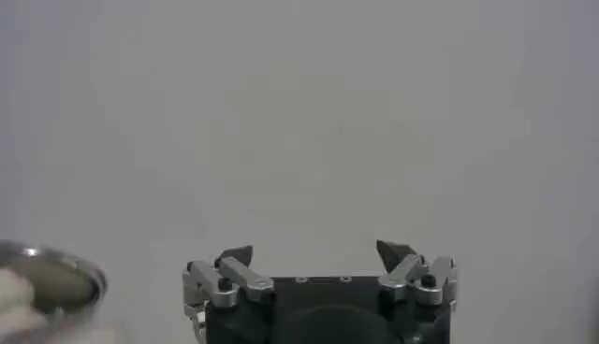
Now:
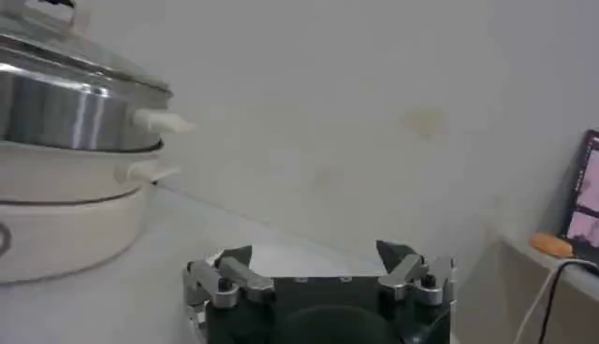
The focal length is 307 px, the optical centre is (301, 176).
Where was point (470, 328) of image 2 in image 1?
out of view
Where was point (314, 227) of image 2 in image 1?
out of view
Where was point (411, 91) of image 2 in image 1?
[394, 236]
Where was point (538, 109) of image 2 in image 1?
[544, 247]
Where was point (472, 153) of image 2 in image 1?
[477, 303]
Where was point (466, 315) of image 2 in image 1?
out of view
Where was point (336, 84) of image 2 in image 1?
[310, 233]
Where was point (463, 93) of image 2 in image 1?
[454, 235]
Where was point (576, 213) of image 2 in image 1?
out of view
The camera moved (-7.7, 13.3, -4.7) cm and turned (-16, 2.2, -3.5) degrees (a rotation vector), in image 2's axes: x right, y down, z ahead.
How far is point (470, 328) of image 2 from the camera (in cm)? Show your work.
In image 1: out of view, so can't triangulate
Depth ≈ 69.8 cm
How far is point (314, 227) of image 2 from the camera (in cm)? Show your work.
In image 1: out of view, so can't triangulate
Depth ≈ 67.5 cm
